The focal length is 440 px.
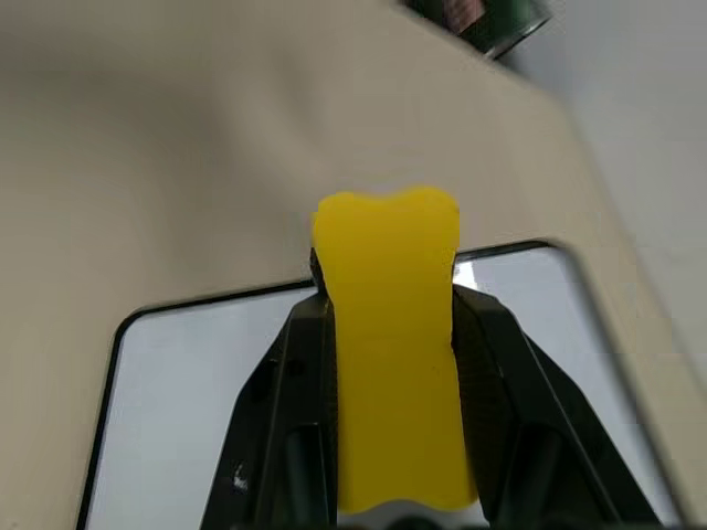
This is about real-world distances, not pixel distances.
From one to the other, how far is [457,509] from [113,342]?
0.11 metres

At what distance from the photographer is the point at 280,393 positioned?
0.07 meters

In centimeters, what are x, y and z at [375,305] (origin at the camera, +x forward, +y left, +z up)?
(8.6, -0.5, -0.8)

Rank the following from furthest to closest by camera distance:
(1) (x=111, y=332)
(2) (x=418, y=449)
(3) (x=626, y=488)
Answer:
(1) (x=111, y=332) → (2) (x=418, y=449) → (3) (x=626, y=488)

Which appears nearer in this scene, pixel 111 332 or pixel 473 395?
pixel 473 395

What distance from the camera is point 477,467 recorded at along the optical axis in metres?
0.07

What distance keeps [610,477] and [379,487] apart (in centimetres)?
3.8

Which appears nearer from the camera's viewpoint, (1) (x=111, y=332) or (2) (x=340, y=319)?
(2) (x=340, y=319)

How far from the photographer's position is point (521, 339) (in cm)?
7.2

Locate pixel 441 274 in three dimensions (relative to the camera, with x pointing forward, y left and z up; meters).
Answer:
(0.086, -0.019, -0.002)

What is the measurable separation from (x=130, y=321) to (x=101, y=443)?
3.6cm

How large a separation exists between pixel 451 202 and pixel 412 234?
0.01m

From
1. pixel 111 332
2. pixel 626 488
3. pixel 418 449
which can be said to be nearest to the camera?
pixel 626 488

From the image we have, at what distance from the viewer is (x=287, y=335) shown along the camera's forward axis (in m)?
0.08

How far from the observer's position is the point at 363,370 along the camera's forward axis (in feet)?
0.27

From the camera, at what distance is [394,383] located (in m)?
0.08

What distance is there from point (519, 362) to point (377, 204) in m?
0.04

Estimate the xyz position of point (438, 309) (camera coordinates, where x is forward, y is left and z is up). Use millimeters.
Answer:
(84, -17, -9)

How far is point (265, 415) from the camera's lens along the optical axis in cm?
6.5

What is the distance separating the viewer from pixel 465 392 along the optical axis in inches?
3.04

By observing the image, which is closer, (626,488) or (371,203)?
(626,488)

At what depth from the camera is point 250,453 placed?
6.0 centimetres

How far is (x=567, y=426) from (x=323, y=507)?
0.123 feet
